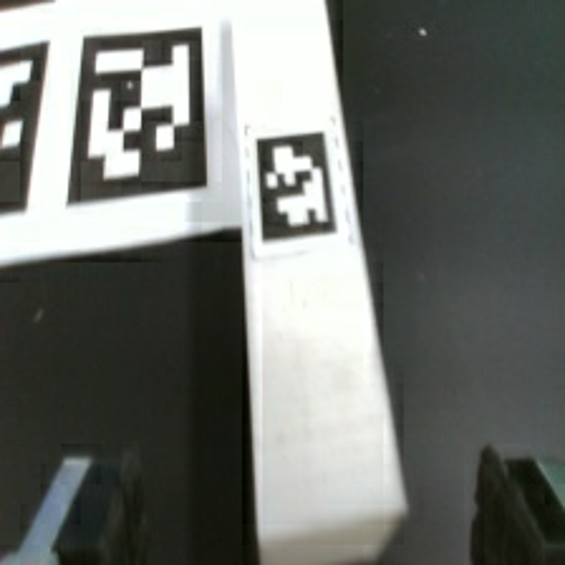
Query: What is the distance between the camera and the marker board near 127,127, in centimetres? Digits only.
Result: 15.0
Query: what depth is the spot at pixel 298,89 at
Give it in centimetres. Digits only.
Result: 11.9
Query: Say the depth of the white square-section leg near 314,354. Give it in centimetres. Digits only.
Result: 9.2
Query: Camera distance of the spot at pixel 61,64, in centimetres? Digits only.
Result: 15.9
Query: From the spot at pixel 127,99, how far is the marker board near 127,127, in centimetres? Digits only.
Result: 0.8
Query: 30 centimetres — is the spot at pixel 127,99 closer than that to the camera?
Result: yes
